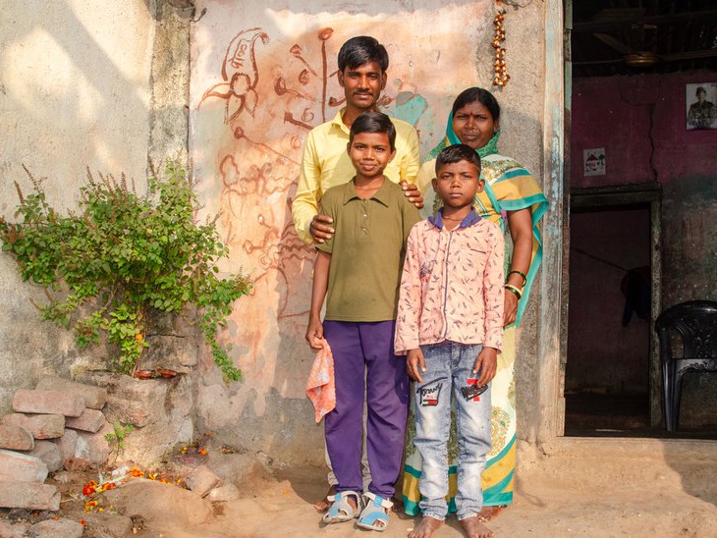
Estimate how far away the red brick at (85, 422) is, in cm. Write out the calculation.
Edges: (65, 417), (104, 424)
True span ≈ 18.9 cm
Span in pixels = sqrt((104 - 65)^2 + (424 - 417)^2) = 40 px
Focal length ≈ 790 px
Depth = focal length * true span / span in pixels = 790 * 18.9 / 40 = 373.3 cm
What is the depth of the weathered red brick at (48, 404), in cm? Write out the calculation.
Edges: (12, 400), (85, 405)
True span ≈ 33.3 cm
Span in pixels = sqrt((85 - 12)^2 + (405 - 400)^2) = 73 px
Depth = focal length * true span / span in pixels = 790 * 33.3 / 73 = 360.4 cm
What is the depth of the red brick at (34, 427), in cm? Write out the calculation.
Edges: (1, 422), (65, 425)
True span ≈ 28.3 cm
Span in pixels = sqrt((65 - 1)^2 + (425 - 422)^2) = 64 px
Depth = focal length * true span / span in pixels = 790 * 28.3 / 64 = 349.3 cm
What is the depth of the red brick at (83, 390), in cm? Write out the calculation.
Edges: (36, 384), (106, 400)
True span ≈ 34.5 cm
Span in pixels = sqrt((106 - 36)^2 + (400 - 384)^2) = 72 px
Depth = focal length * true span / span in pixels = 790 * 34.5 / 72 = 378.5 cm
